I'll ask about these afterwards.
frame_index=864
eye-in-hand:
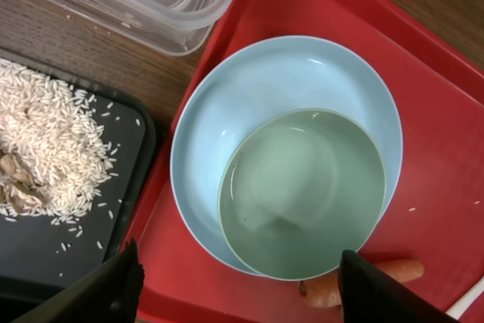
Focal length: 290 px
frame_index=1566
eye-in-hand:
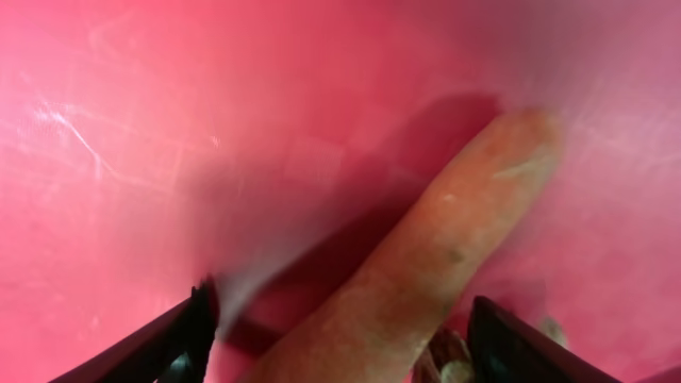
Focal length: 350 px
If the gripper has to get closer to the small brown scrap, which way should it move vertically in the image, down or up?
Down.
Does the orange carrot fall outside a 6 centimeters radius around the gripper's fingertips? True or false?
False.
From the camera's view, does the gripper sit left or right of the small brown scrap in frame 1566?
Left.
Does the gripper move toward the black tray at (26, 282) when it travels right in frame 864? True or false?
False.
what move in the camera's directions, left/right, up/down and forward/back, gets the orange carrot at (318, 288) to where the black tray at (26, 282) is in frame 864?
22.3 centimeters left, 1.2 centimeters up, 1.9 centimeters back.
